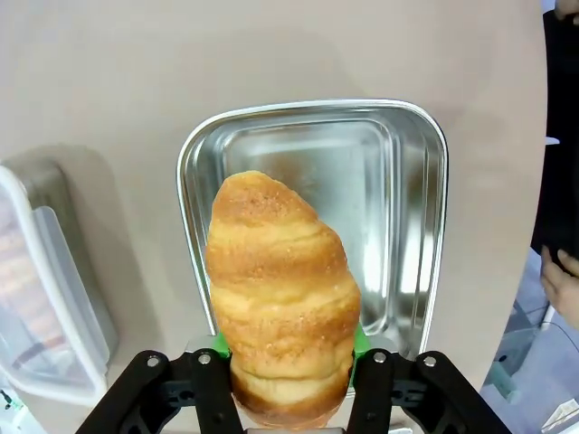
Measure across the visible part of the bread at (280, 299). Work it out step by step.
True size ≈ 4.7 cm
Opposite edges: (215, 317), (354, 280)
Size in the image = sqrt((354 - 215)^2 + (317 - 280)^2) = 144 px
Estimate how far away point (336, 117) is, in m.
0.180
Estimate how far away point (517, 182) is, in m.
0.203
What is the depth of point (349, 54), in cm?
17.3
